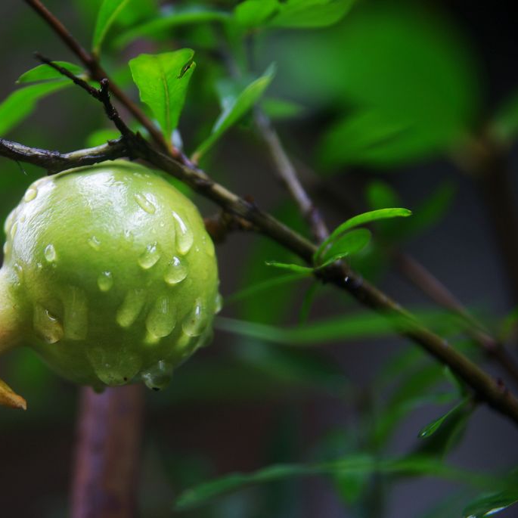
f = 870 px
Of the water droplet on fruit at (75,313) and the spot at (331,150), the one farther from the camera is the spot at (331,150).
In this image, the depth of the wet leaf at (164,85) is roughly 7.2 in.
Measured from the camera, the green pomegranate fruit at (80,286) is 6.8 in away.
The estimated depth of the spot at (431,55) from the camera is 6.8 in.
The distance of the water droplet on fruit at (75,313) from the green pomegranate fruit at (80,286) is about 0.2 in.
The depth of the spot at (383,92) is 6.9 in.
